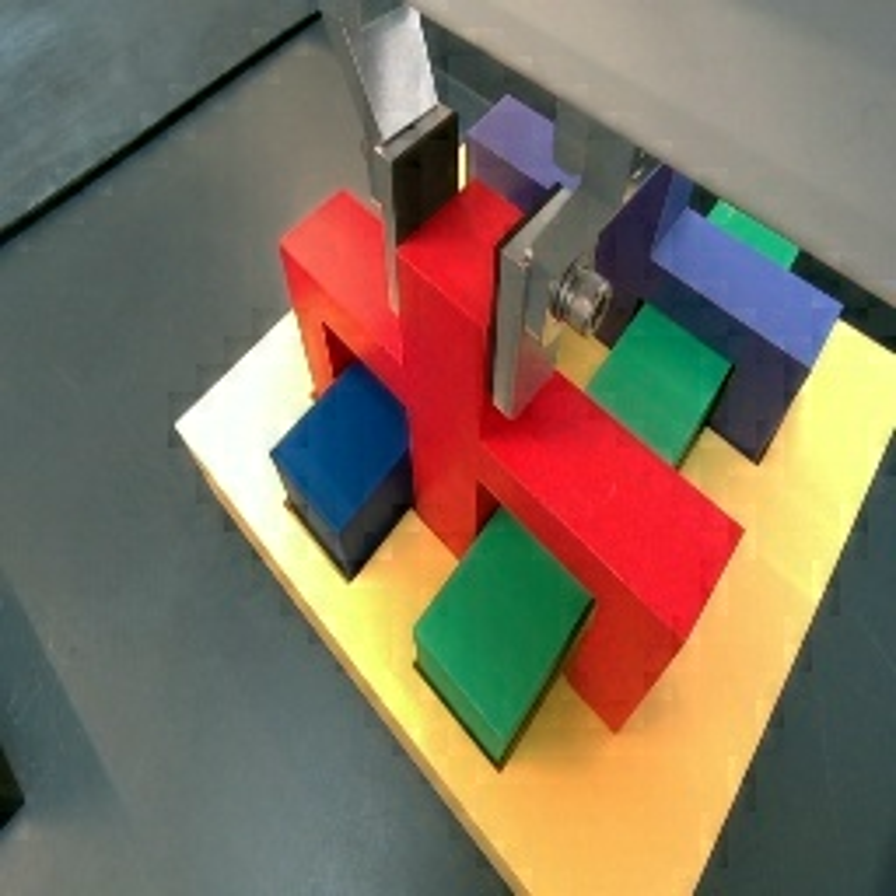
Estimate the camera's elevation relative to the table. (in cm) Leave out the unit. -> 24.7
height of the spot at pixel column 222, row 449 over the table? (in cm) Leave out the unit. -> 5.4
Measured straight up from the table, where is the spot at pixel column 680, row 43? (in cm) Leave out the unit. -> 21.1
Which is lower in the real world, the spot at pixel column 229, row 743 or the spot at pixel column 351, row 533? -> spot at pixel column 229, row 743
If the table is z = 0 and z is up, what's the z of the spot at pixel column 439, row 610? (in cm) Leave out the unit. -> 8.8
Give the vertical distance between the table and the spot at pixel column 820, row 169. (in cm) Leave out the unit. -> 20.7
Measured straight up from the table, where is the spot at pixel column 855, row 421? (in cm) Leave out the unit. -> 5.6
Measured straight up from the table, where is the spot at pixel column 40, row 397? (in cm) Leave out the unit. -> 0.0
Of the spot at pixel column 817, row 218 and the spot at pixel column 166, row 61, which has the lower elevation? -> spot at pixel column 166, row 61
